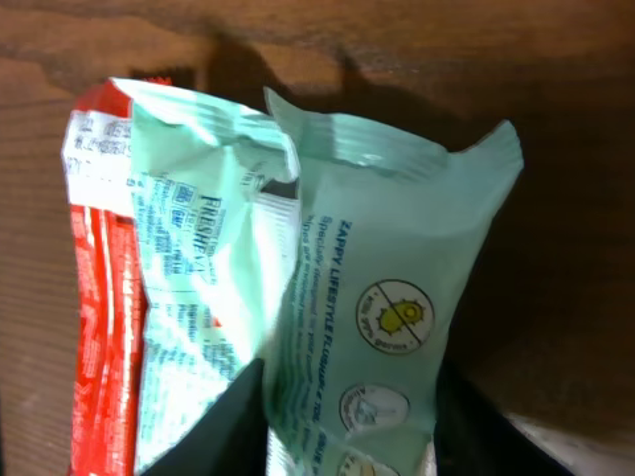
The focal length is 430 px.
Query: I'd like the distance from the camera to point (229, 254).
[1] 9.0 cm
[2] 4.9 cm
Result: 1
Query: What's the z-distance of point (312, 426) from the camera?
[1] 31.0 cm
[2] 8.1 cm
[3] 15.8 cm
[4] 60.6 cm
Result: 2
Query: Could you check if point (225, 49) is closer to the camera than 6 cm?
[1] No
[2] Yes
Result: 1
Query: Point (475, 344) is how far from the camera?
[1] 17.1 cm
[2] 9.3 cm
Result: 2
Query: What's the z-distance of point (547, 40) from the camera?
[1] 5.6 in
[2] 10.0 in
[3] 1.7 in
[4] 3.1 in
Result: 4
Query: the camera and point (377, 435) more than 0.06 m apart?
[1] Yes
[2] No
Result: 1
